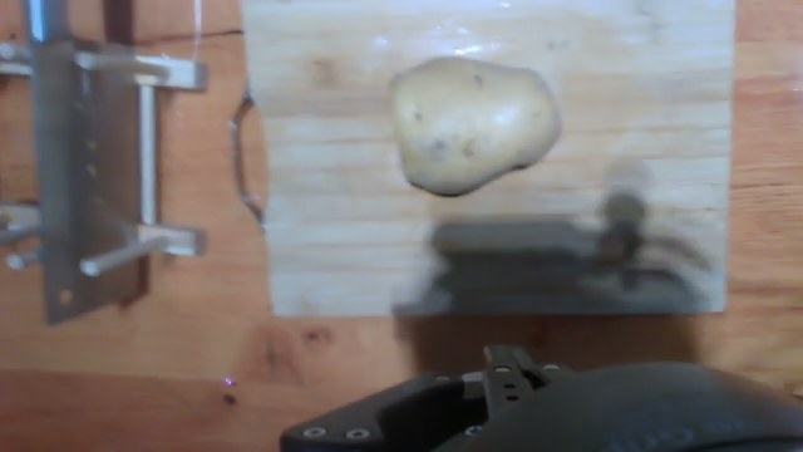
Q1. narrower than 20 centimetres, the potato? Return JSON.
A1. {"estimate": true}

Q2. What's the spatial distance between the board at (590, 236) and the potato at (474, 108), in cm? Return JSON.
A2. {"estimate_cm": 13.8}

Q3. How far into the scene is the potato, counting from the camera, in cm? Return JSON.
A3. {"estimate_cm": 34.0}

